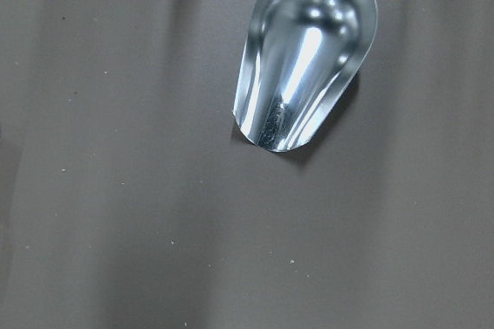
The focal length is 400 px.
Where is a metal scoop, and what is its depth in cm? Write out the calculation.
Location: (306, 48)
Endpoints: (243, 57), (349, 81)
Size in pixels = √((349 - 243)² + (81 - 57)²) = 109 px
True size ≈ 8.7 cm
Depth = focal length · true size / size in pixels = 400 · 8.7 / 109 = 31.9 cm
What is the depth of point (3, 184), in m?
0.36
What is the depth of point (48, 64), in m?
0.37
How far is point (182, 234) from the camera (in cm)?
35.0
